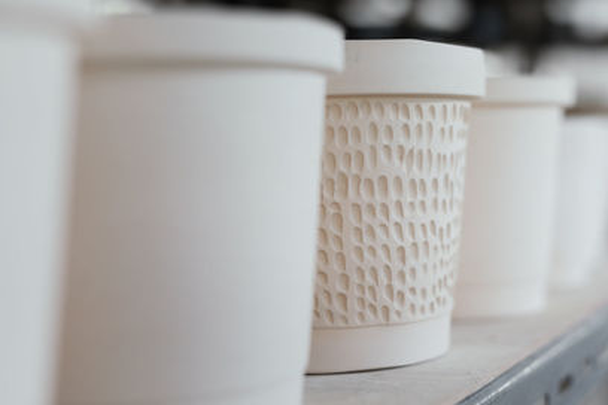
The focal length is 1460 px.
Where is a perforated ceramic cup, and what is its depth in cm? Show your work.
Location: (392, 204)
Opposite edges: (368, 368), (413, 40)
Apparent size = √((413 - 368)² + (368 - 40)²) = 331 px
True size ≈ 11.2 cm
Depth = focal length × true size / apparent size = 1460 × 11.2 / 331 = 49.4 cm
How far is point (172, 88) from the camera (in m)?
0.378
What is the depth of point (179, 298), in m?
0.387
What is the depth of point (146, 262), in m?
0.384
